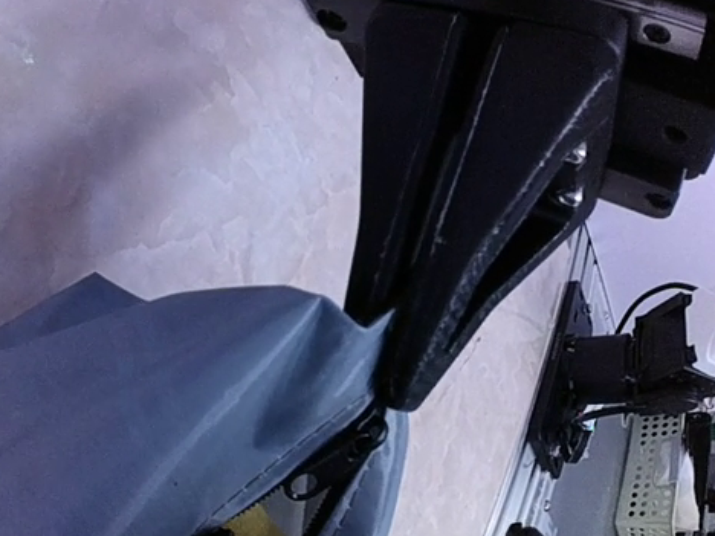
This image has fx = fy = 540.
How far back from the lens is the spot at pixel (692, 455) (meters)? About 0.636 m.
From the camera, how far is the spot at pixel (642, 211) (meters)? About 0.131 m.
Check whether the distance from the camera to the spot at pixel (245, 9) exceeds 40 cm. No.
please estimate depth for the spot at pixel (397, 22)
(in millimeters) About 103 mm.
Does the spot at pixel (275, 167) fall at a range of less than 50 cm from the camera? Yes.
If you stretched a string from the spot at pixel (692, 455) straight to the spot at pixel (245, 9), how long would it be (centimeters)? About 77.5 cm.
